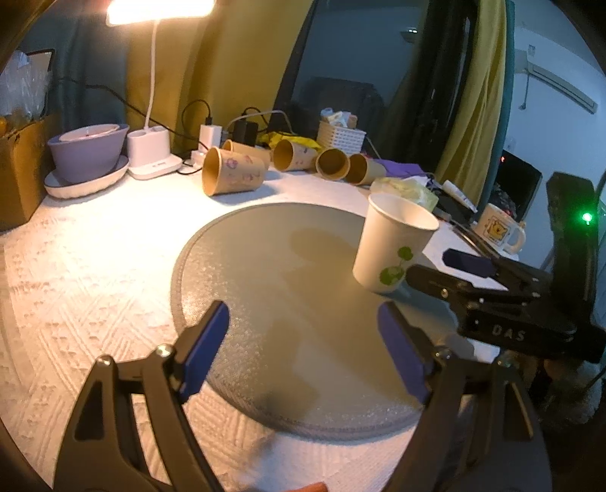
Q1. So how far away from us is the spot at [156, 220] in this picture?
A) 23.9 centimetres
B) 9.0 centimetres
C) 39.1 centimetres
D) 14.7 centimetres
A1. A

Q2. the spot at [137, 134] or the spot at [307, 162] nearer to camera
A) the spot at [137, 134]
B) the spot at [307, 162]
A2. A

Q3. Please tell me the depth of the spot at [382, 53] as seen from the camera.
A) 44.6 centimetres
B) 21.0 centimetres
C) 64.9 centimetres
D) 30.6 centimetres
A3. C

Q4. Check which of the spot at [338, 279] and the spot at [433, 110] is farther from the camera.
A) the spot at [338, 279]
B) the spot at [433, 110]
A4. B

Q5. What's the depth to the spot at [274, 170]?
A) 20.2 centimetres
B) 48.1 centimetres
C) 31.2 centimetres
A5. B

